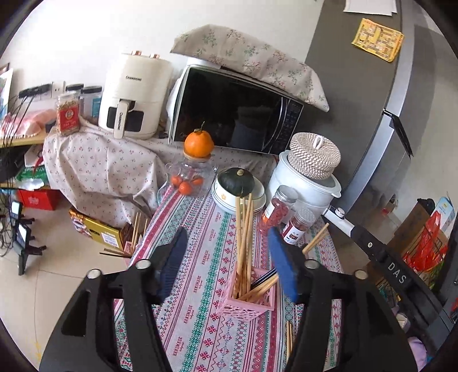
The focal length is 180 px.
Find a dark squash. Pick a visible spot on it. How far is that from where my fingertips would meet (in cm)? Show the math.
Where the fingertips would meet: at (228, 232), depth ≈ 13.1 cm
Dark squash: at (237, 181), depth ≈ 49.7 cm
Forward = object depth − fingertip depth = 49.7 − 13.1 = 36.6 cm
Right of the fingertips ≈ 2.5 cm
Down from the fingertips ≈ -5.0 cm
Straight-line distance = √(forward² + right² + down²) = √(36.6² + 2.5² + (-5.0)²) = 37.0 cm
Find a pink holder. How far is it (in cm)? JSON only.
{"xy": [242, 310], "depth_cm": 23.9}
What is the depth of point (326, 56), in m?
0.602
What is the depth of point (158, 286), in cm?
6.3
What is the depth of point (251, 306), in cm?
22.1
